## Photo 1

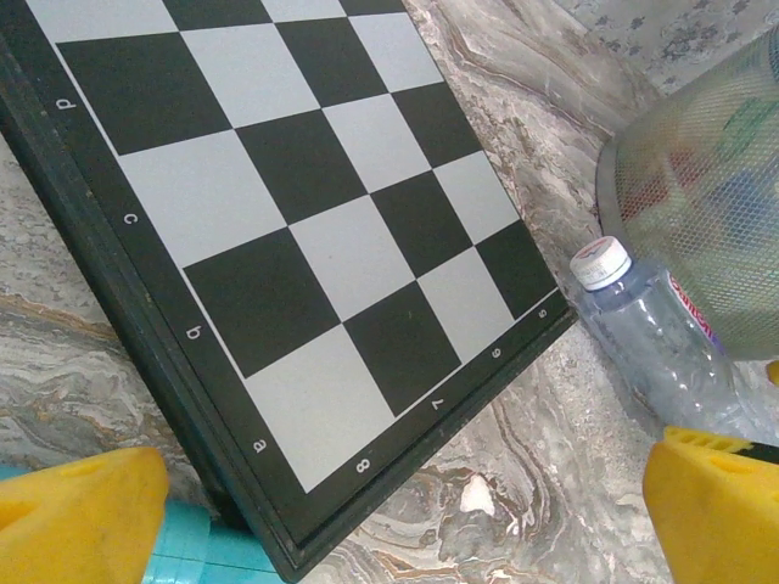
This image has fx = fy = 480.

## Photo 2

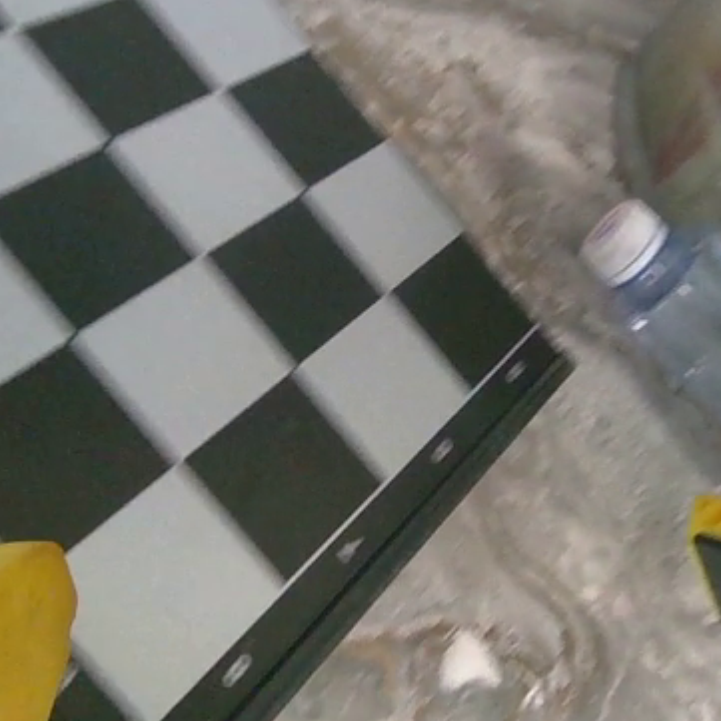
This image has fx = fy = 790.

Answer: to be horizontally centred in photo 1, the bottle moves left.
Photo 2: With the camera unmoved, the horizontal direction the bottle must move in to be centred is left.
